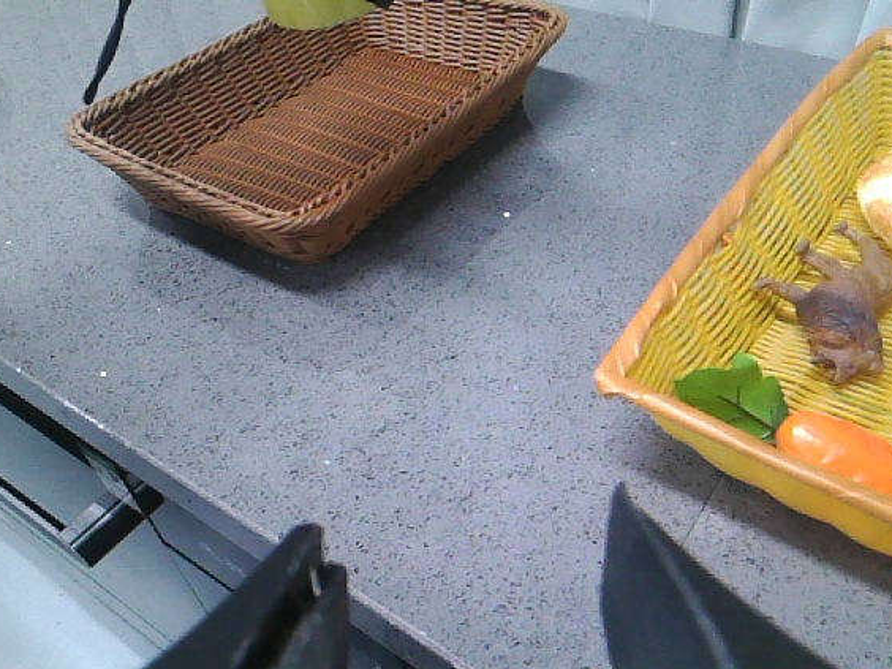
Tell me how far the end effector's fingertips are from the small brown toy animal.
0.36 m
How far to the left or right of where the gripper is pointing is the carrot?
right by 0.16 m
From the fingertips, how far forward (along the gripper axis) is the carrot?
0.22 m
